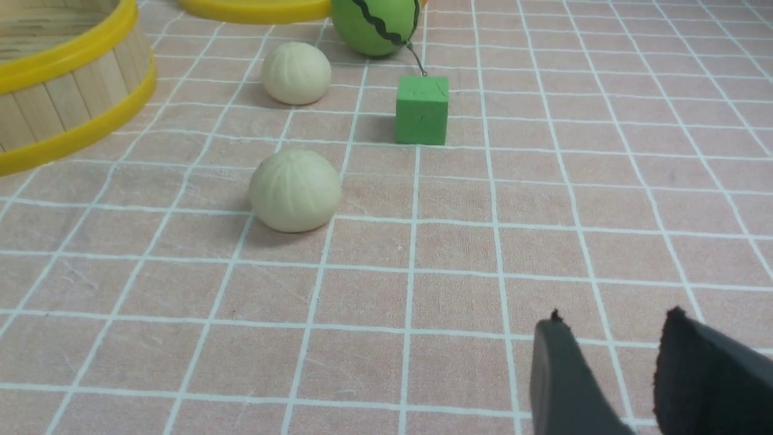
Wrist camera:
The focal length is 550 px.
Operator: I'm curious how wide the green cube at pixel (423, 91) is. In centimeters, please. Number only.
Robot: 3.6
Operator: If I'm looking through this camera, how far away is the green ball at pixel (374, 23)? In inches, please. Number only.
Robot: 17.7
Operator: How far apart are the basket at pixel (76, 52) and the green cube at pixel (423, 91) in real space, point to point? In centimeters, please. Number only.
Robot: 23.1
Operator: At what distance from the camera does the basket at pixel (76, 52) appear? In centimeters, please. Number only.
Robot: 36.2
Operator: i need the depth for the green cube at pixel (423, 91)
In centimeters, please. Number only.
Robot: 38.4
